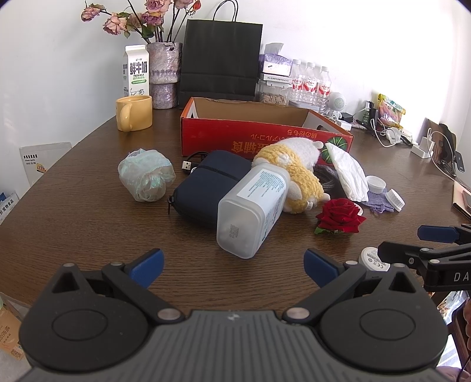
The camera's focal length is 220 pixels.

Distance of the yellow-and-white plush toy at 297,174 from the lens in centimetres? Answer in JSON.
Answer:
{"value_cm": 24.8}
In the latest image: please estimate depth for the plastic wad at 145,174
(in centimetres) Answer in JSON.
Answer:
{"value_cm": 23.4}
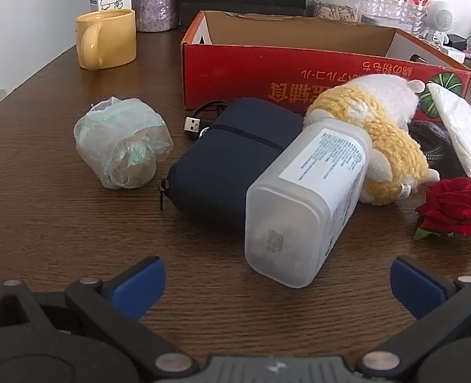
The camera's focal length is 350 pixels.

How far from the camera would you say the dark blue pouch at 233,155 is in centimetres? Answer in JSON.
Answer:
{"value_cm": 23.2}
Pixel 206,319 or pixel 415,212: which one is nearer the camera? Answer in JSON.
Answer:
{"value": "pixel 206,319"}
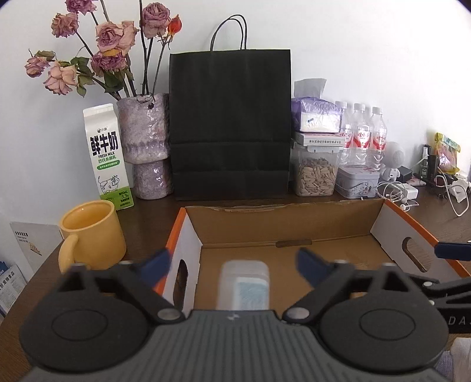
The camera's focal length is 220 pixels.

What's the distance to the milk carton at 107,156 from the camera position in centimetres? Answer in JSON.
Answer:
{"value_cm": 39.4}
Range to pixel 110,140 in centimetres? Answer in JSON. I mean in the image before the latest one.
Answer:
{"value_cm": 22.4}
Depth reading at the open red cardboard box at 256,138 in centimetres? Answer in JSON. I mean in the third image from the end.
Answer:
{"value_cm": 36.4}
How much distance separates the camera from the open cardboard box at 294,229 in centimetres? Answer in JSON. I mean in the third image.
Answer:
{"value_cm": 32.1}
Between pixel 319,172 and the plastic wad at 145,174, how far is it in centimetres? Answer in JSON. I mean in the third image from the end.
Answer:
{"value_cm": 25.4}
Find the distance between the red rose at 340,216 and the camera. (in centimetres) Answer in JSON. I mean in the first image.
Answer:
{"value_cm": 23.0}
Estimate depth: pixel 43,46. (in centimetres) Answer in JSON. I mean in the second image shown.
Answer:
{"value_cm": 78.4}
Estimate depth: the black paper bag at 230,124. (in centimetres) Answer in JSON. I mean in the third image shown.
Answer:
{"value_cm": 43.2}
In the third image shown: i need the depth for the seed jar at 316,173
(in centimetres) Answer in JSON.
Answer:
{"value_cm": 46.5}
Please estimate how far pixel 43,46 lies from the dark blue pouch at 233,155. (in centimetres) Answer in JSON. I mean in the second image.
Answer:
{"value_cm": 83.4}
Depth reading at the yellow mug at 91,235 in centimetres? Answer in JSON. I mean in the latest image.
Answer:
{"value_cm": 24.5}
